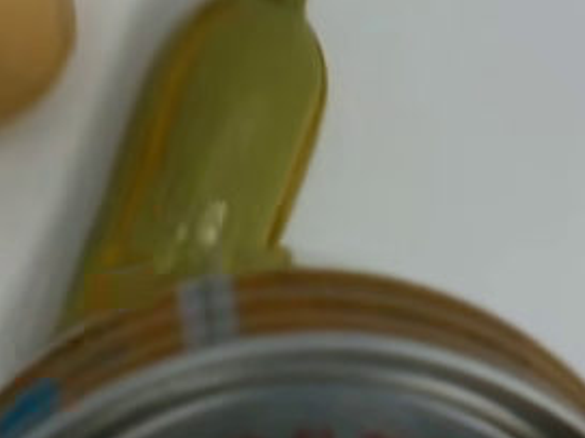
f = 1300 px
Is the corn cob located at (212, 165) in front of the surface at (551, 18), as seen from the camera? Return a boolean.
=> True
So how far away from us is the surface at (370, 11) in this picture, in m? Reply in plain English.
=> The distance from the camera to the surface at (370, 11) is 0.358 m.
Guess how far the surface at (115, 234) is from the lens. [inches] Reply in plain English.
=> The surface at (115, 234) is at a depth of 12.3 in.
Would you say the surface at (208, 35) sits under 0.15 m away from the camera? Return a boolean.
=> False
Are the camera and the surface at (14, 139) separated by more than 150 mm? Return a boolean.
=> True
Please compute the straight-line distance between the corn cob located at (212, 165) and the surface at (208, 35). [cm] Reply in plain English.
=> In the real scene, the corn cob located at (212, 165) and the surface at (208, 35) are separated by 3.9 cm, point to point.
